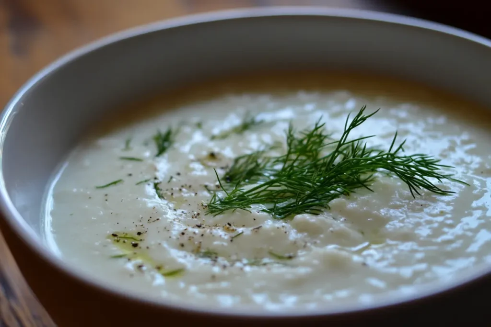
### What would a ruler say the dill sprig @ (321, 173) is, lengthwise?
It comes to about 6.8 cm.

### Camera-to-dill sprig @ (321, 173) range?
Around 23.6 cm.

